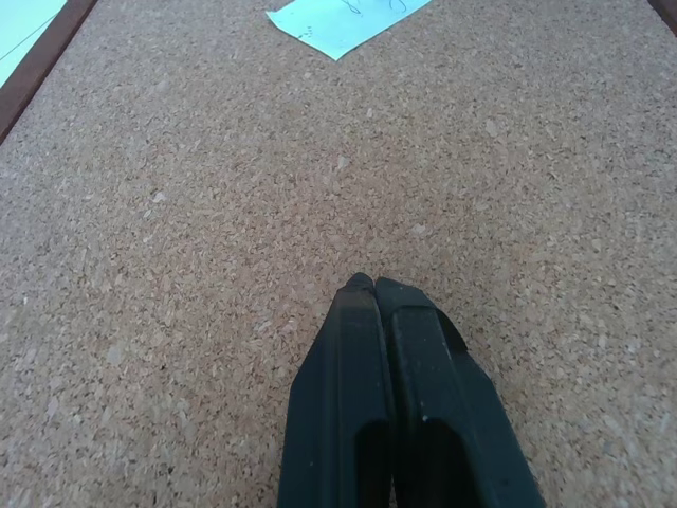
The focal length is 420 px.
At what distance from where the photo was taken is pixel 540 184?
0.12 metres

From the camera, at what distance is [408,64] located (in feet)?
0.52

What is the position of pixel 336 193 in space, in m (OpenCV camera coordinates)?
(-0.001, -0.019, 0.128)

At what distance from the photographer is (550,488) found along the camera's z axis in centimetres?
7.9

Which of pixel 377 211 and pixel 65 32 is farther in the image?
pixel 65 32

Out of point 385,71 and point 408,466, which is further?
point 385,71

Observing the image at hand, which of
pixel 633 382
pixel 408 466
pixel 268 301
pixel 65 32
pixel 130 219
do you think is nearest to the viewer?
pixel 408 466

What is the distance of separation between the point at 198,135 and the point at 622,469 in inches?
6.08

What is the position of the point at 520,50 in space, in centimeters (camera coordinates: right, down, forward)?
(6.8, -7.7, 15.5)

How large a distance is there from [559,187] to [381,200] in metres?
0.05

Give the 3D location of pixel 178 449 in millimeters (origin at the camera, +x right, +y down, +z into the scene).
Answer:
(-36, 44, 93)

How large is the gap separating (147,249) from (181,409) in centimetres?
5.2

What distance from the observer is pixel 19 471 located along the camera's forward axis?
0.10m

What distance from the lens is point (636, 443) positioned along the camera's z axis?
82 mm

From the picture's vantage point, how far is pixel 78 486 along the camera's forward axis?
9.1 cm

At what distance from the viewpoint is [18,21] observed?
26.3cm

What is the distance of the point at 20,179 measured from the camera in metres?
0.15

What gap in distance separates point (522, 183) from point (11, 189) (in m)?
0.18

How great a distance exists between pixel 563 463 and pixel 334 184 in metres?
0.09

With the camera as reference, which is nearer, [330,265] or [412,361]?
[412,361]

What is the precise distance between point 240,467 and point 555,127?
13.1cm

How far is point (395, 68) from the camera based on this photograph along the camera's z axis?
159mm

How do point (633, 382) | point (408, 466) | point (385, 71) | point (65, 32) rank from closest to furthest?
1. point (408, 466)
2. point (633, 382)
3. point (385, 71)
4. point (65, 32)
